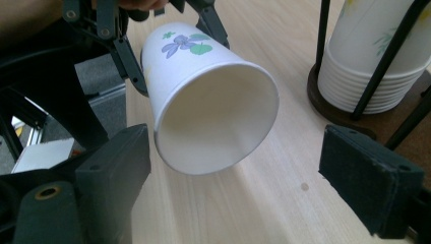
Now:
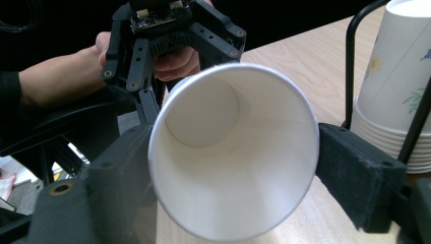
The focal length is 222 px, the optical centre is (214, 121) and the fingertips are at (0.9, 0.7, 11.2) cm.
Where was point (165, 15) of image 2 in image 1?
out of view
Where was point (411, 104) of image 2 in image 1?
[380, 45]
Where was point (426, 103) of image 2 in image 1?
[395, 43]
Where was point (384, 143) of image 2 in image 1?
[349, 86]
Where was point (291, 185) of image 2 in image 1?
[258, 133]
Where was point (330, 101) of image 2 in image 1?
[303, 43]
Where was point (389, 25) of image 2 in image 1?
out of view
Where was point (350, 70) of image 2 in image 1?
[325, 9]
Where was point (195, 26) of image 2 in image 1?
out of view
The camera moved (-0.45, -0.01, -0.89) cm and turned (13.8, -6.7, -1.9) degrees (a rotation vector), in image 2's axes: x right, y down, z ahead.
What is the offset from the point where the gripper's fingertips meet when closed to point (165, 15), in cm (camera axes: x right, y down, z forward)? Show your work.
In image 1: out of view, so can't triangulate
Depth ≈ 17.5 cm
Right of the camera = (x - centre x) · depth / focal length = (165 - 214) · 17.5 / 222 = -3.9 cm
Down from the camera = (y - centre y) · depth / focal length = (15 - 121) · 17.5 / 222 = -8.4 cm
From the fingertips = (right, down, depth) - fingertips = (-3.9, -8.4, 17.5) - (0.9, 0.7, 11.2) = (-4.8, -9.1, 6.3) cm
Between the fingers? no
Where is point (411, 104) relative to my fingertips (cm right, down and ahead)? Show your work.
In image 1: (380, 45)
Lens distortion: small
With the camera's turn undone = (380, 45) rotated by (-13.8, 6.7, 1.9) degrees = (416, 103)
Shift in x = 416 - 411 = 5 px, too small to triangulate
Depth ≈ 14.8 cm
Right of the camera ≈ 13.3 cm
Down from the camera ≈ -1.2 cm
From the fingertips = (right, down, depth) - fingertips = (13.3, -1.2, 14.8) - (0.9, 0.7, 11.2) = (12.4, -1.9, 3.6) cm
Between the fingers? no
